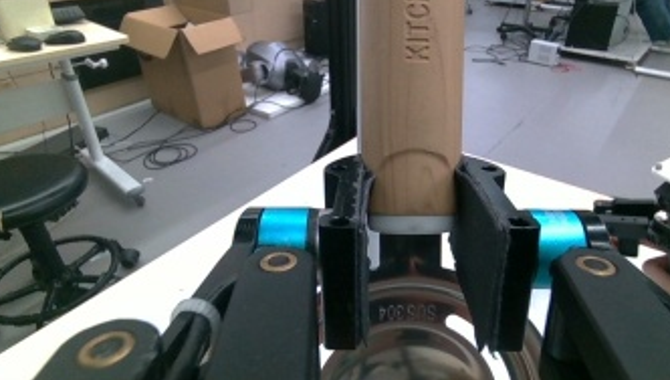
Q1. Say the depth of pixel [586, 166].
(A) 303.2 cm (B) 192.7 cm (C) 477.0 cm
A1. B

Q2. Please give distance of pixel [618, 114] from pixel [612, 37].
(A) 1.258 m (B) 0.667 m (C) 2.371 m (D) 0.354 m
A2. A

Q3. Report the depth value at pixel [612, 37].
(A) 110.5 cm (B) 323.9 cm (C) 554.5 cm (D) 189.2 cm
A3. B

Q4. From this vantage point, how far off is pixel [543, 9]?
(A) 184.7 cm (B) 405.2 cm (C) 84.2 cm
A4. B

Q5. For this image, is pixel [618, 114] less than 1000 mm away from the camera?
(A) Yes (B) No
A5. B

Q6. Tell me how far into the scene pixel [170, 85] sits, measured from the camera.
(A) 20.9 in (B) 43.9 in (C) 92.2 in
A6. C

